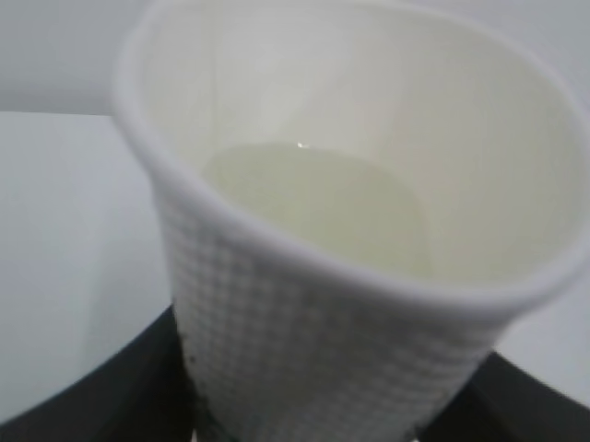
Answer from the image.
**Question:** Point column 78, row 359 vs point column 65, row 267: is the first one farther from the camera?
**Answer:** no

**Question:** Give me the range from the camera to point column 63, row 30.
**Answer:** ~0.253 m

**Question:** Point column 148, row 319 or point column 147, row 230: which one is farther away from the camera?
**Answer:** point column 147, row 230

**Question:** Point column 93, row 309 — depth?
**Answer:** ~0.166 m

